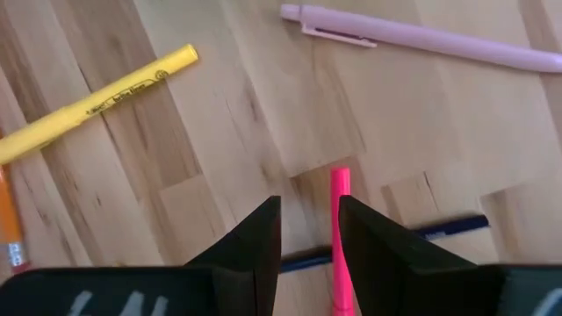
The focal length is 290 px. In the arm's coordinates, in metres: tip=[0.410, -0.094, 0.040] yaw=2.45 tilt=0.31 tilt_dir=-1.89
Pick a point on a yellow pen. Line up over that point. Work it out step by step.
Yellow pen: pixel (39, 132)
Spot straight below the gripper: (315, 186)
Error right in the image ~ -0.147 m
Error up in the image ~ 0.028 m
Image right, in the arm's axes = (cos(yaw), sin(yaw)) = (cos(2.45), sin(2.45)) = (-0.770, 0.638)
Image up, in the arm's axes = (-sin(yaw), cos(yaw)) = (-0.638, -0.770)
Move = error right * image right + error up * image up = -0.147 * (-0.770, 0.638) + 0.028 * (-0.638, -0.770) = (0.095, -0.115) m
Target = tip + move = (0.410, -0.094) + (0.095, -0.115) = (0.505, -0.209) m
Length of the move = sqrt(0.095**2 + (-0.115)**2) = 0.149 m
Lined up before moving (within 0.02 m)? 0.149 >= 0.02, so no
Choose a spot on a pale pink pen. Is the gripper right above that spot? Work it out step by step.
Pale pink pen: pixel (356, 29)
Spot straight below the gripper: (315, 186)
Error right in the image ~ 0.020 m
Error up in the image ~ 0.081 m
Image right, in the arm's axes = (cos(yaw), sin(yaw)) = (cos(2.45), sin(2.45)) = (-0.770, 0.638)
Image up, in the arm's axes = (-sin(yaw), cos(yaw)) = (-0.638, -0.770)
Move = error right * image right + error up * image up = 0.020 * (-0.770, 0.638) + 0.081 * (-0.638, -0.770) = (-0.067, -0.050) m
Target = tip + move = (0.410, -0.094) + (-0.067, -0.050) = (0.343, -0.144) m
Length of the move = sqrt((-0.067)**2 + (-0.050)**2) = 0.084 m
Lined up (within 0.02 m)? 0.084 >= 0.02, so no
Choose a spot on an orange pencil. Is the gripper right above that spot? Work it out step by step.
Orange pencil: pixel (10, 227)
Spot straight below the gripper: (315, 186)
Error right in the image ~ -0.179 m
Error up in the image ~ -0.029 m
Image right, in the arm's axes = (cos(yaw), sin(yaw)) = (cos(2.45), sin(2.45)) = (-0.770, 0.638)
Image up, in the arm's axes = (-sin(yaw), cos(yaw)) = (-0.638, -0.770)
Move = error right * image right + error up * image up = -0.179 * (-0.770, 0.638) + (-0.029) * (-0.638, -0.770) = (0.156, -0.092) m
Target = tip + move = (0.410, -0.094) + (0.156, -0.092) = (0.566, -0.186) m
Length of the move = sqrt(0.156**2 + (-0.092)**2) = 0.181 m
Lined up (within 0.02 m)? 0.181 >= 0.02, so no
